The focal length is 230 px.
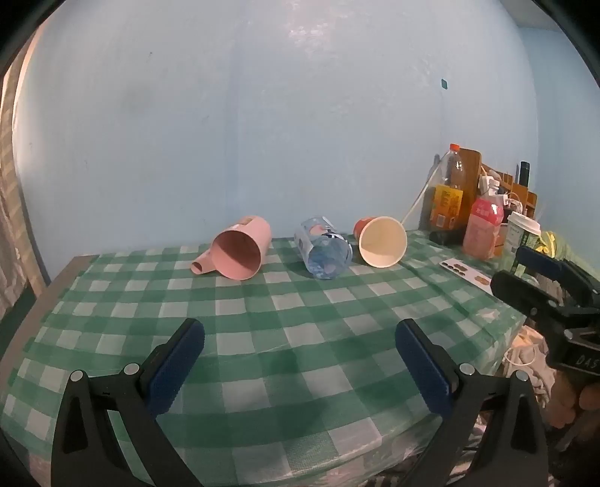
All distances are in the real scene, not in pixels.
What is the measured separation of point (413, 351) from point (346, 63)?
1.736ft

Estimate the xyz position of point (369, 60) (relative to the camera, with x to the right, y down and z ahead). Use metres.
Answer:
(0.165, -0.438, 0.368)

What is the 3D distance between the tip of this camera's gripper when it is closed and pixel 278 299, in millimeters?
158

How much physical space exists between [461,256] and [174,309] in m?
0.563

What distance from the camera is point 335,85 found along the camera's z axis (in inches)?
14.95

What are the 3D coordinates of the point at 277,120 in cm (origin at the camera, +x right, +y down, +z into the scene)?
(-3.6, -24.7, 38.1)

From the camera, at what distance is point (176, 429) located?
0.114m

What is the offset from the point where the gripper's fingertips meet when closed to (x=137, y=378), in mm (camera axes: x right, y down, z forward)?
(-53, 7, -76)

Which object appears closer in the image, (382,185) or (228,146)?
(228,146)

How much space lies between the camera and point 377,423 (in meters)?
0.134

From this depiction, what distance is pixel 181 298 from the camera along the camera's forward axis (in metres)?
0.265

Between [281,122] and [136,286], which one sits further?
[281,122]

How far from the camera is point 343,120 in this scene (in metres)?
0.419

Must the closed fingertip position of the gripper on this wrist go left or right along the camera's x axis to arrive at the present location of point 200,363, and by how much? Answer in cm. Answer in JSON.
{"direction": "left", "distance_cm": 8.6}

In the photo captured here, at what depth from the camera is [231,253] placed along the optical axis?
0.344m

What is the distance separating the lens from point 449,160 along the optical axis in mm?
515

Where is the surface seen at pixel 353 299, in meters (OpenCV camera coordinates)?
(0.074, 0.062, 0.293)

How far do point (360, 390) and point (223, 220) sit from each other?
373 mm

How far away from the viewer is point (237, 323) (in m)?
0.237

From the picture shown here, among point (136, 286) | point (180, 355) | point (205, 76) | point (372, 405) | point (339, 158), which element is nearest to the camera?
point (180, 355)

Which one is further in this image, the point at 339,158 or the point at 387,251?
the point at 339,158

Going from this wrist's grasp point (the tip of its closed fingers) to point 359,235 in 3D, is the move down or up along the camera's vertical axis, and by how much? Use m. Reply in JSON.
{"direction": "up", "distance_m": 0.066}

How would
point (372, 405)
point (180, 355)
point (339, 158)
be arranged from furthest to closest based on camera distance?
point (339, 158), point (372, 405), point (180, 355)

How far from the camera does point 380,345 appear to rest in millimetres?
216

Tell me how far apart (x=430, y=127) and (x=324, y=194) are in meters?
0.385

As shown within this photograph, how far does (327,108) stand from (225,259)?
0.352 meters

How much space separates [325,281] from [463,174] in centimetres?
51.1
